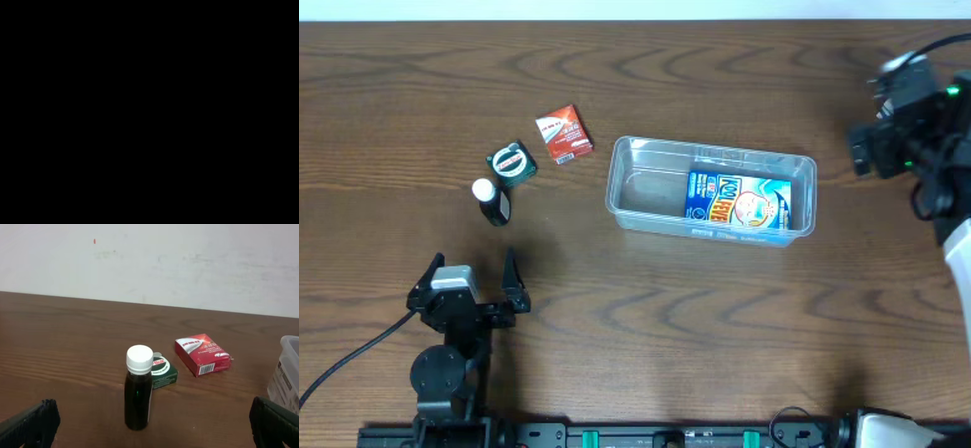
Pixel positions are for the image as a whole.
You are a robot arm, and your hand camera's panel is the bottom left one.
how far left-right is the small dark bottle seen at (139,388) relative to the hand
[inches] Format: JSON Count right as positive.
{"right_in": -0.4}
Forward distance along the approach axis, fingertips to the small dark bottle seen at (139,388)? [inches] Format: JSON
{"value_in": 4.1}
